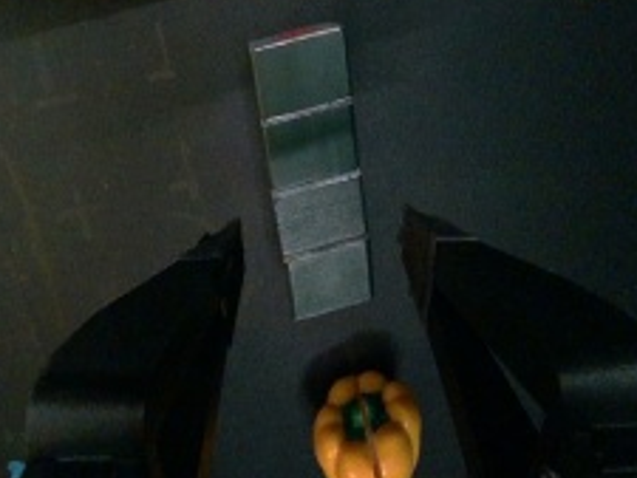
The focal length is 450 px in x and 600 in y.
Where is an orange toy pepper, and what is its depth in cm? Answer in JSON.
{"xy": [363, 445], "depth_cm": 20.7}
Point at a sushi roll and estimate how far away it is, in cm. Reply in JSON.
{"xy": [310, 168], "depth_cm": 17.7}
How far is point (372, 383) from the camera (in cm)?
22.9
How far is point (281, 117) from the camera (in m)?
0.17
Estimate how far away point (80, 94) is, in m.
0.20
